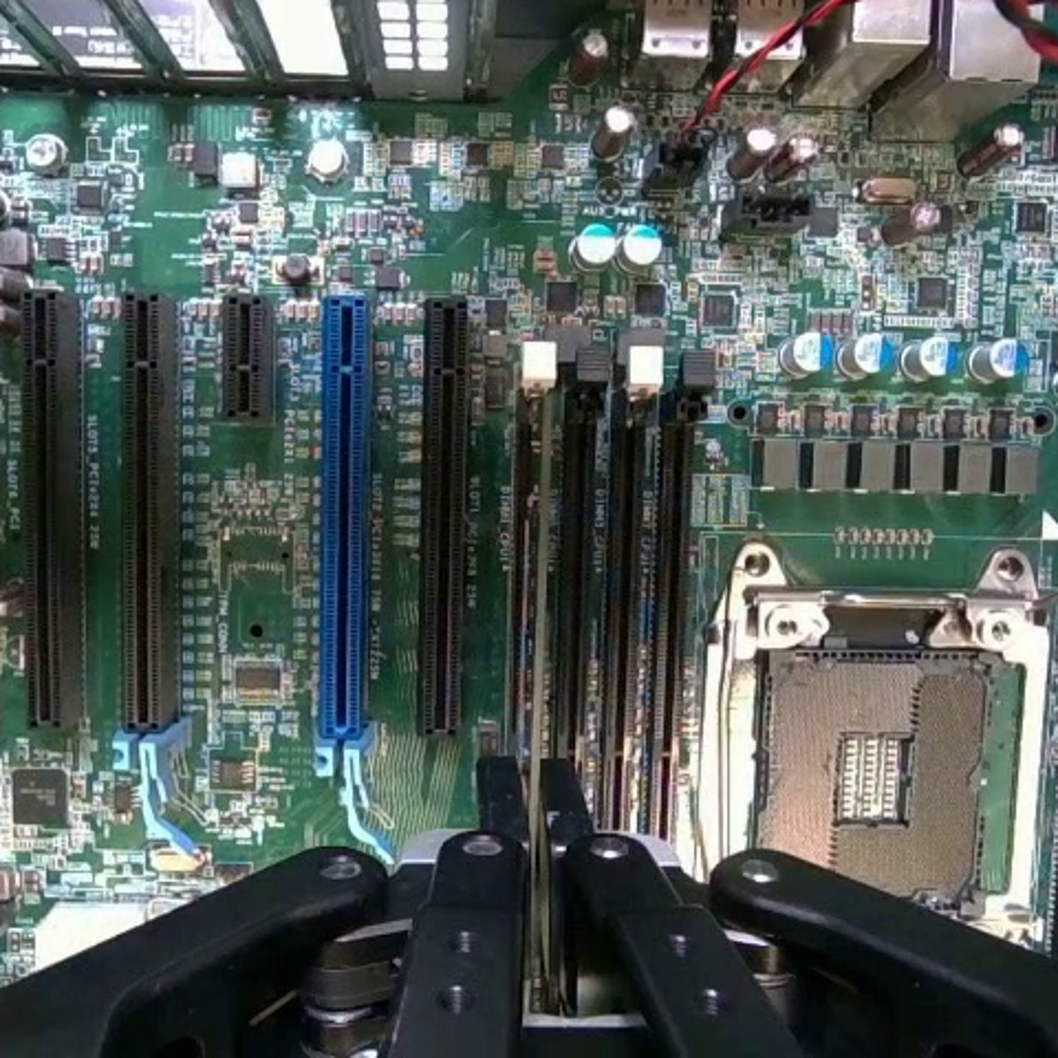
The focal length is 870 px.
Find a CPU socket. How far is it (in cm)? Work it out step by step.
Pixel: (869, 761)
Edges: (697, 730), (1043, 745)
Apparent span = √((1043 - 697)² + (745 - 730)²) = 346 px
Real span ≈ 7.8 cm
Distance from the camera = focal length · real span / apparent span = 870 · 7.8 / 346 = 19.6 cm
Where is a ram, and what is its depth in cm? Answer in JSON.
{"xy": [543, 640], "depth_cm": 18.4}
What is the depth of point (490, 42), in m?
0.161
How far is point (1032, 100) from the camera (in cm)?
18.2
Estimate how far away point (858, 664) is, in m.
0.188
